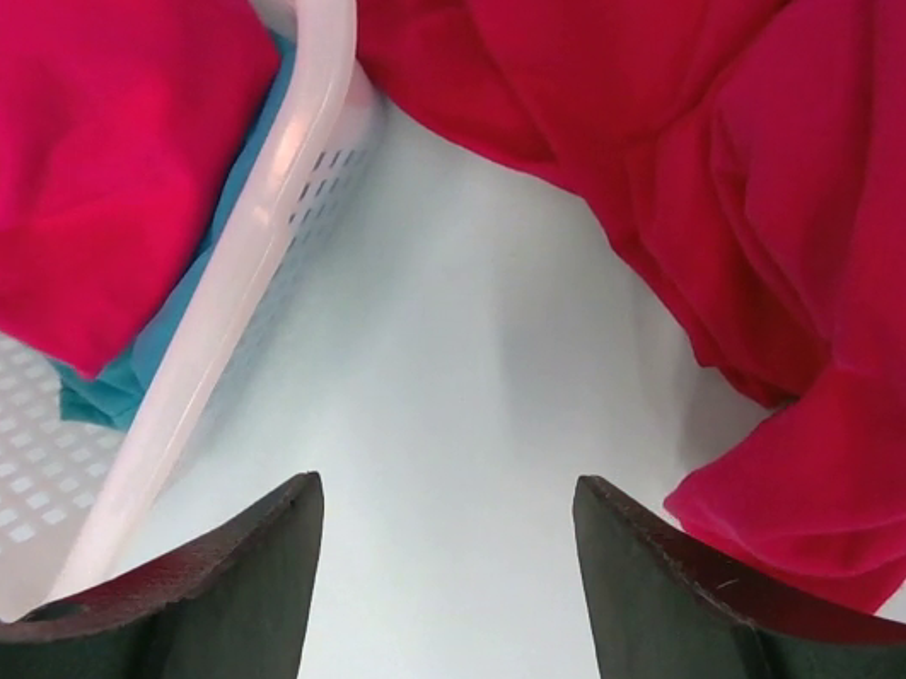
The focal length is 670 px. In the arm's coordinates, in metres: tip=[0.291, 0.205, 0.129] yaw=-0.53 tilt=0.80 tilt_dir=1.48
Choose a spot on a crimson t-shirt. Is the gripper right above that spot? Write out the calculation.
Crimson t-shirt: at (787, 222)
Spot straight below the gripper: (569, 410)
Error right in the image ≈ 0.065 m
Error up in the image ≈ 0.057 m
Image right, in the arm's axes = (cos(yaw), sin(yaw)) = (cos(-0.53), sin(-0.53)) = (0.863, -0.506)
Image up, in the arm's axes = (-sin(yaw), cos(yaw)) = (0.506, 0.863)
Move = error right × image right + error up × image up = 0.065 × (0.863, -0.506) + 0.057 × (0.506, 0.863) = (0.085, 0.016) m
Target = tip + move = (0.291, 0.205) + (0.085, 0.016) = (0.376, 0.221) m
Length of the move = √(0.085² + 0.016²) = 0.086 m
Lined up (within 0.02 m)? 0.086 ≥ 0.02, so no
